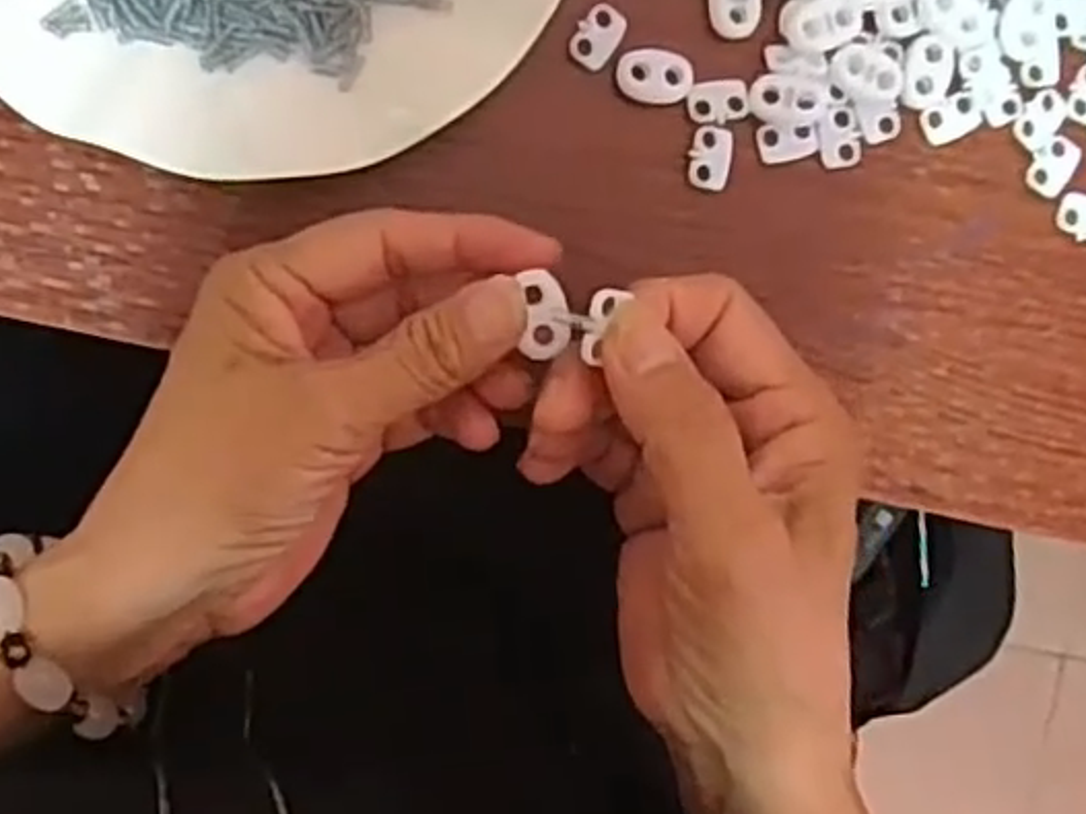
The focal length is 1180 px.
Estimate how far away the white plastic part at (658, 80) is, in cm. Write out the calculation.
Opposite edges: (614, 77), (693, 77)
True size ≈ 2.4 cm
Apparent size = 693 − 614 = 79 px
Depth = focal length × true size / apparent size = 1180 × 2.4 / 79 = 35.8 cm
